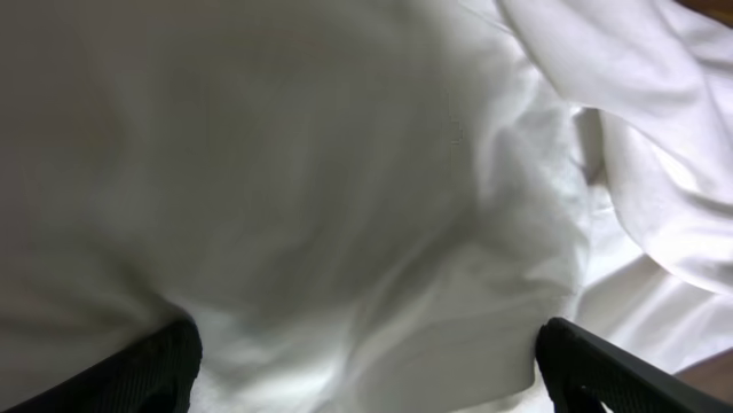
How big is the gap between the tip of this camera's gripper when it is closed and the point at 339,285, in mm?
25

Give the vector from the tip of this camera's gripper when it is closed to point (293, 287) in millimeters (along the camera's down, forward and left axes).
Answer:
(-10, 14, 21)

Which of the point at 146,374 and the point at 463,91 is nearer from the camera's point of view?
the point at 146,374

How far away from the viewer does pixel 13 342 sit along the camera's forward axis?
0.275ft

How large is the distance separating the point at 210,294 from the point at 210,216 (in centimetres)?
2.1

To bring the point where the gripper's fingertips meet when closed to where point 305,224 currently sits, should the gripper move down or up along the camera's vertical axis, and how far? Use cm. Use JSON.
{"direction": "up", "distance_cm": 2.9}

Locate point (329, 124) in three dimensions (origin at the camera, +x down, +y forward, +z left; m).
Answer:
(-0.023, 0.104, 0.011)

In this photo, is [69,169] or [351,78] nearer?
[69,169]

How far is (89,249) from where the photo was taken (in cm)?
8.6

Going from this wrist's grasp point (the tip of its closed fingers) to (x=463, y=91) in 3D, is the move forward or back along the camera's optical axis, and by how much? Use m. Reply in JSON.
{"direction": "forward", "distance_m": 0.025}

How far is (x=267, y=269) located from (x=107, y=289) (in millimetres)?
38

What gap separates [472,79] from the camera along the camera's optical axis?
12.0 centimetres

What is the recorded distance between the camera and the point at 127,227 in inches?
3.49

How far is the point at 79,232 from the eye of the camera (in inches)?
3.35

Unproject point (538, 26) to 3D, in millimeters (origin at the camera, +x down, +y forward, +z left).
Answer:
(-61, 125, -57)

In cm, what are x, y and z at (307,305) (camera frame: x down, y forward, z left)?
(3.0, 11.3, 1.9)

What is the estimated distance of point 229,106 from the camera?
9.3cm

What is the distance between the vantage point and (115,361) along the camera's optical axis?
0.224 feet

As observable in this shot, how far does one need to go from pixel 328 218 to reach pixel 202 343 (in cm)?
4.8

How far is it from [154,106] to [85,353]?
0.06 metres

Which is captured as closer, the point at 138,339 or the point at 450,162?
the point at 138,339

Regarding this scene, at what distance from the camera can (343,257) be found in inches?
4.52

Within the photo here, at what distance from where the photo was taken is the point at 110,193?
8.6 centimetres

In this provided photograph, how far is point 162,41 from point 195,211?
0.133 feet

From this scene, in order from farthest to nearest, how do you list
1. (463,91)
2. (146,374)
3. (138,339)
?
(463,91)
(138,339)
(146,374)

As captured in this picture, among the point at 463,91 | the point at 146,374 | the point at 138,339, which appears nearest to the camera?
the point at 146,374
